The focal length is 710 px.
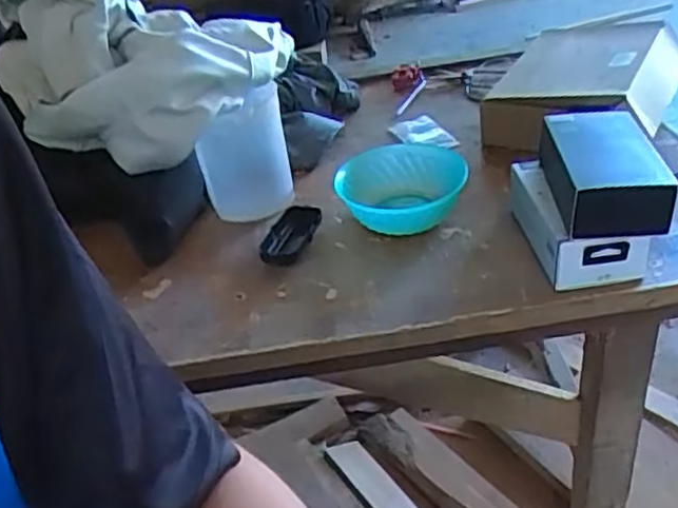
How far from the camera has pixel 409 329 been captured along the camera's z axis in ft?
2.529

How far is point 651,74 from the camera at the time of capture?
3.413 feet

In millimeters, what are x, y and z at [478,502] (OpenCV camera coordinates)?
(245, 437, 1251)

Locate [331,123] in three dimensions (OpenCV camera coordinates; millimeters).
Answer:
(-12, -211, 1159)

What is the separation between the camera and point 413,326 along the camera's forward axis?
76.8 cm

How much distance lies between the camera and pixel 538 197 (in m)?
0.852

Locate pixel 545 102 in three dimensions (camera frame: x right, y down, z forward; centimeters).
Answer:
(29.2, -21.4, 100.2)

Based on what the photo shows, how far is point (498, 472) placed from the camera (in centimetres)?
133.9

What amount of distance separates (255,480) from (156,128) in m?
0.669

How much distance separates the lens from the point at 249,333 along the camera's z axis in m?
0.807

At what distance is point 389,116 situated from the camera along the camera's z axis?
1244 mm

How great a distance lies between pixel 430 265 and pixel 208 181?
1.139 feet

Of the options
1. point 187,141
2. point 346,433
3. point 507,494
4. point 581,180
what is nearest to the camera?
point 581,180

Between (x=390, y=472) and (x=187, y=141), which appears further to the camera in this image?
(x=390, y=472)

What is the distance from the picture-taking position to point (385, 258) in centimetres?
88.8

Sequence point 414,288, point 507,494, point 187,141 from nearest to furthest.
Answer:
1. point 414,288
2. point 187,141
3. point 507,494

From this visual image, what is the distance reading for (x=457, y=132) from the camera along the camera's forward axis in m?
1.169

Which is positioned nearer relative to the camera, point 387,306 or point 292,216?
point 387,306

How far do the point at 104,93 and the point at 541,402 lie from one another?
729mm

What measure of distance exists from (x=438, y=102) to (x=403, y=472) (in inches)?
27.44

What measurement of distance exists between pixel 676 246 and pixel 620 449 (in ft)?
1.130

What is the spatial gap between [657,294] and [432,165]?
14.27 inches

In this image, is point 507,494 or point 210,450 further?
point 507,494
